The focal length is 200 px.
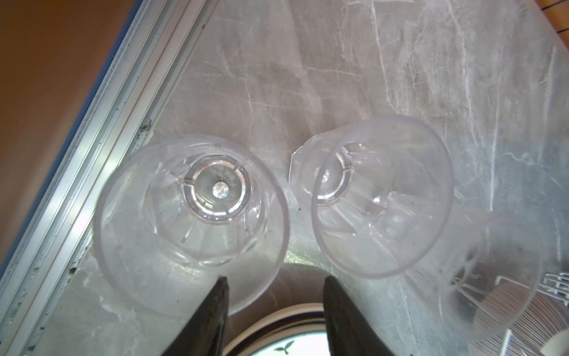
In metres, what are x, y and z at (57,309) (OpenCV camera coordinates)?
(-0.188, 0.108, 0.170)

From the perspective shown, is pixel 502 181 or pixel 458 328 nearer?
pixel 502 181

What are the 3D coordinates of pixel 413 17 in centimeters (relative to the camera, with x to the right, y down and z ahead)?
(12.7, -13.6, 18.5)

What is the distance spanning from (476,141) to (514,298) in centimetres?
15.9

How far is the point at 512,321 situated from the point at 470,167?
0.489ft

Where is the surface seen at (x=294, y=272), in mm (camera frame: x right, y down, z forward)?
(18, 93, 203)

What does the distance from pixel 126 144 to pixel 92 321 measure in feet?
0.493

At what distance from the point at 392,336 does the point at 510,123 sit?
26.9cm

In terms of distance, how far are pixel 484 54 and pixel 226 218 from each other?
0.302m

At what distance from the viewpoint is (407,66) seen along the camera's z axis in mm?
191

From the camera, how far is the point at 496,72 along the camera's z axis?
211 millimetres

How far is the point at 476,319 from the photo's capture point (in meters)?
0.222

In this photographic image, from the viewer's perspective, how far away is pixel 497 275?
25.9 cm

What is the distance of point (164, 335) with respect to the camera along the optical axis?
0.189 m

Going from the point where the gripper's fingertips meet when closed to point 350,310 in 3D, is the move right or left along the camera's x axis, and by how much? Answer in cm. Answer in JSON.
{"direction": "right", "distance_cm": 2.7}

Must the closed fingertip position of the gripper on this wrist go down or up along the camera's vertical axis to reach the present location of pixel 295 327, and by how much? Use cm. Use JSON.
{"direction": "down", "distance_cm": 6.8}

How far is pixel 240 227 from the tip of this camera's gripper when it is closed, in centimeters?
9.7

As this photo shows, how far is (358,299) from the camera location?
0.735 feet

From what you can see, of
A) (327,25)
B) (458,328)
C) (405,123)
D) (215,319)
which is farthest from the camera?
(458,328)

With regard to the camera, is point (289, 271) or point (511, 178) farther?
point (511, 178)

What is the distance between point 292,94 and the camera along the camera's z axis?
17.6 cm

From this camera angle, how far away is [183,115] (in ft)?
0.534

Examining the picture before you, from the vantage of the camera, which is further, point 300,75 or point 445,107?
point 445,107

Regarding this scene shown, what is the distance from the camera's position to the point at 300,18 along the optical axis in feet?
0.548

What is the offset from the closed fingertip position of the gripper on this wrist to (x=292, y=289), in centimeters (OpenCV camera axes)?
(1.6, 6.0, 11.2)

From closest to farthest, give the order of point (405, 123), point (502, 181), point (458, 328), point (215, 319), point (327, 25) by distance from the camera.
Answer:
1. point (215, 319)
2. point (327, 25)
3. point (405, 123)
4. point (502, 181)
5. point (458, 328)

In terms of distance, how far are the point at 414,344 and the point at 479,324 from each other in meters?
0.075
